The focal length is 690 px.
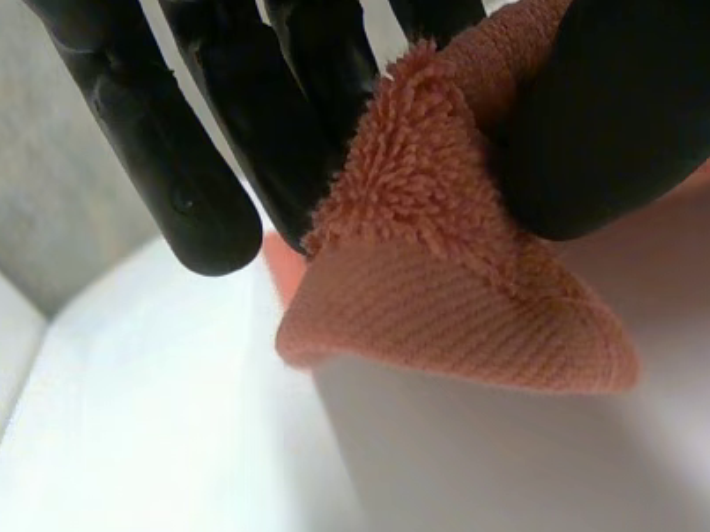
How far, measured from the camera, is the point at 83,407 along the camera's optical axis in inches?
16.54

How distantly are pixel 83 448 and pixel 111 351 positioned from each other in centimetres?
10.9

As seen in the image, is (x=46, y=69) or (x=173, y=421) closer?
(x=173, y=421)

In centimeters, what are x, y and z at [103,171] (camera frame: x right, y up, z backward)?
(-22.1, 8.3, -62.3)

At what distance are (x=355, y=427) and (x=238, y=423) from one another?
0.071 m

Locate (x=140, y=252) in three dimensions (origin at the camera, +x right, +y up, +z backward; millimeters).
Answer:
(-195, 12, -643)

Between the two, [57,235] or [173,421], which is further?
[57,235]

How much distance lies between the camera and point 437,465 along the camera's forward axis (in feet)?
0.676

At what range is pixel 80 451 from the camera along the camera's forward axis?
0.372m

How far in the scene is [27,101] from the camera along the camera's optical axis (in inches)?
23.25

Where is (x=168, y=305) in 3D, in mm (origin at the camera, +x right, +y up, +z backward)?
(-126, -27, -480)

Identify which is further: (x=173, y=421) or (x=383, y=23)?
(x=383, y=23)

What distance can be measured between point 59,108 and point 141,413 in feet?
1.130

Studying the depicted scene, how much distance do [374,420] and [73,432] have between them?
233mm

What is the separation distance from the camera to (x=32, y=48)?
578 mm

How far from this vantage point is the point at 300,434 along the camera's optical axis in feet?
0.857

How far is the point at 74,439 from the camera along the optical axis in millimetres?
388

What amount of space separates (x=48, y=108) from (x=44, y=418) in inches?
11.07

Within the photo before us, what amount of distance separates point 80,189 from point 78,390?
0.779ft

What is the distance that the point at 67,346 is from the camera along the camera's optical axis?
0.539 m

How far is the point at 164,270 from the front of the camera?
54.9 cm
